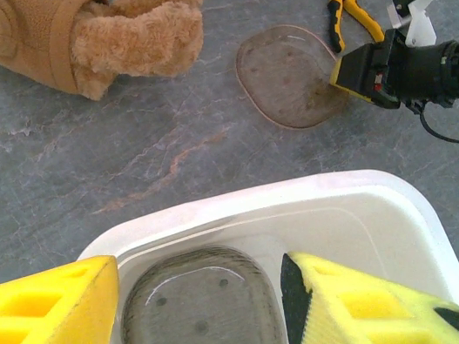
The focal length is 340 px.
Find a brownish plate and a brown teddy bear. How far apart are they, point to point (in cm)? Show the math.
Brownish plate: at (285, 65), depth ≈ 45.8 cm
Brown teddy bear: at (49, 26), depth ≈ 30.5 cm
Difference in the image plane ≈ 25.3 cm
Depth difference = 45.8 - 30.5 = 15.3 cm
Distance = √(difference in the image plane² + depth difference²) = √(25.3² + 15.3²) = 29.6 cm
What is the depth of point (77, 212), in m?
0.348
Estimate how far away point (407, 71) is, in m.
0.355
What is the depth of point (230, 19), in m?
0.468
